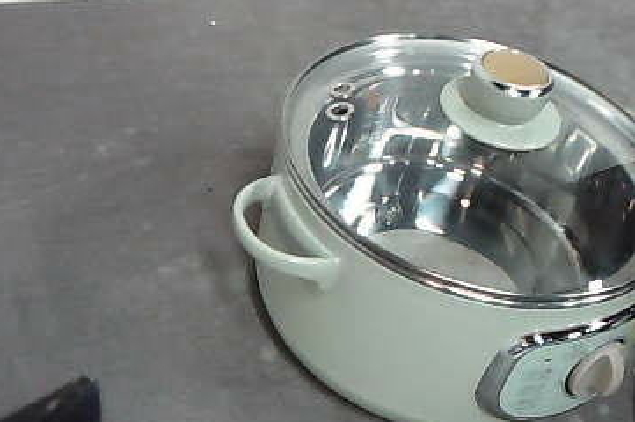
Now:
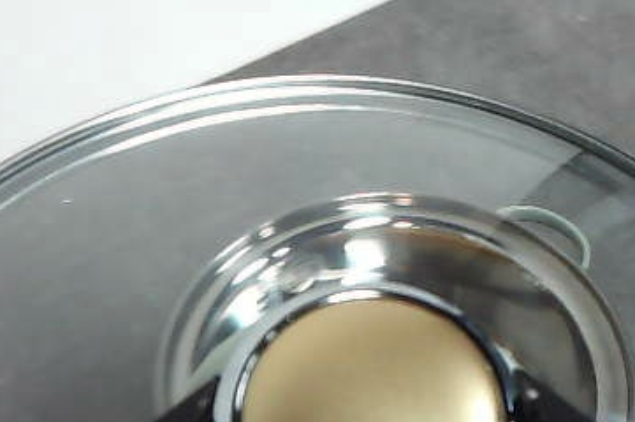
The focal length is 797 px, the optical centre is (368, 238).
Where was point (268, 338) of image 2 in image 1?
moved
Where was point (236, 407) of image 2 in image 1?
moved
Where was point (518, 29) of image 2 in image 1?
out of view
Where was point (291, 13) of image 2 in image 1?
out of view
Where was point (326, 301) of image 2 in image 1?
moved
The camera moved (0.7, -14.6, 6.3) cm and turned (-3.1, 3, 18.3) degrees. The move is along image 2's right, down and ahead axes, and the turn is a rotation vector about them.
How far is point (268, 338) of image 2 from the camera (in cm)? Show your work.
In image 1: it moved, so can't triangulate
Depth ≈ 11.0 cm
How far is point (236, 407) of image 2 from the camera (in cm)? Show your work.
In image 1: it moved, so can't triangulate
Depth ≈ 10.5 cm
